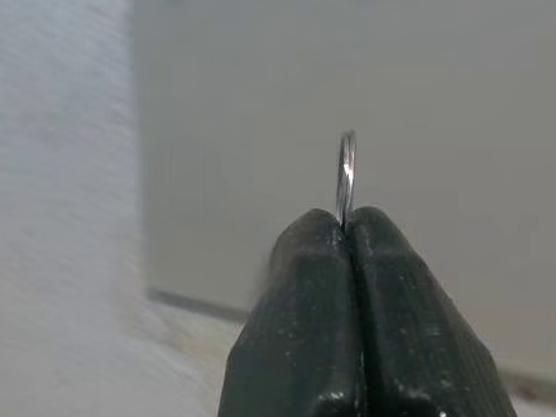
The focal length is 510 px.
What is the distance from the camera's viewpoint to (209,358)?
18.1cm

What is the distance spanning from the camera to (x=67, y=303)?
20.5 cm

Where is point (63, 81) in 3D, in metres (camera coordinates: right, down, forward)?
(-0.072, -0.043, 0.175)

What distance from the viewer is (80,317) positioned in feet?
0.668

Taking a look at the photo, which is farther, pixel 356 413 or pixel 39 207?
pixel 39 207

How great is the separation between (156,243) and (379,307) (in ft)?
0.399

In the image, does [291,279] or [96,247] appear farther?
[96,247]

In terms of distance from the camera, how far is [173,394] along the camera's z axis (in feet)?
0.636

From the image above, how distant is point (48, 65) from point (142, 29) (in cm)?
4.4

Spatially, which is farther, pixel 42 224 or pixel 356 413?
pixel 42 224

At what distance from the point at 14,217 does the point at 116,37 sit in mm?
90

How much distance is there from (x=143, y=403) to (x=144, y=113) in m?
0.114

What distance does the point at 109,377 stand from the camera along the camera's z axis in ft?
0.676

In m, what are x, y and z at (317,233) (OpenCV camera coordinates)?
(0.007, 0.004, 0.084)

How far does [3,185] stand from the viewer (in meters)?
0.202

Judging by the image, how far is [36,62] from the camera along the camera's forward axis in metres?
0.178

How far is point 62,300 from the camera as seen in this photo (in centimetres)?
20.5
